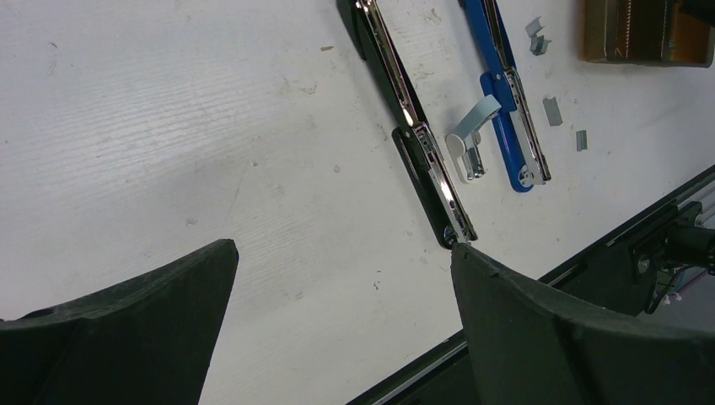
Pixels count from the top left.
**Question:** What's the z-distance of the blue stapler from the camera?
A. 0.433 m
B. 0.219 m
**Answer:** A.

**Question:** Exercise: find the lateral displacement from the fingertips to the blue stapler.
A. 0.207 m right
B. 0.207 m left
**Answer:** A.

